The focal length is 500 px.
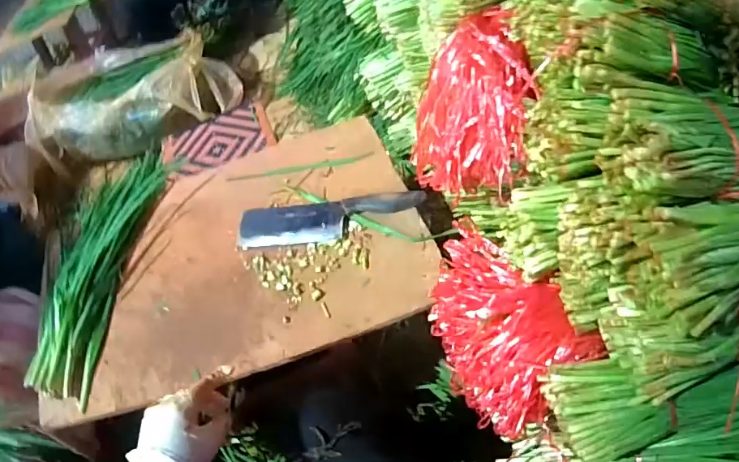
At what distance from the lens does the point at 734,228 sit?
0.994 ft

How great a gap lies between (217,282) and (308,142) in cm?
30.4

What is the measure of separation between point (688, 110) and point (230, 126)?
96.4 cm

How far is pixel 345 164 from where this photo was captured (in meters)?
0.816

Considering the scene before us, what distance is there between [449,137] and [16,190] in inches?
59.58

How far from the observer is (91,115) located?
1344 mm

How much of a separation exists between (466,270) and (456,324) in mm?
65

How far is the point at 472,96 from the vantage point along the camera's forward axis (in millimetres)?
543

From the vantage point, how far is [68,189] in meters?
1.444

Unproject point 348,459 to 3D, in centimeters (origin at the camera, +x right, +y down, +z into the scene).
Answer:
(-2.6, 23.4, 47.3)

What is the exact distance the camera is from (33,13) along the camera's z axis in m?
1.526

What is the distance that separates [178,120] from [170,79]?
0.124 m

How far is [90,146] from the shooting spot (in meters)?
1.373

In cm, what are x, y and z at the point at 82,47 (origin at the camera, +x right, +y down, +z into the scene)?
(-122.1, -71.1, 172.7)

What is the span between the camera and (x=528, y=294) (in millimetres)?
518

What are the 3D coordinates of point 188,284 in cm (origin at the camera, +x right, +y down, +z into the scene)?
(-27.2, 8.5, 71.4)

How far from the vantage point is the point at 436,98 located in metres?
0.569

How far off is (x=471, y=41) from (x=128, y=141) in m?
1.228
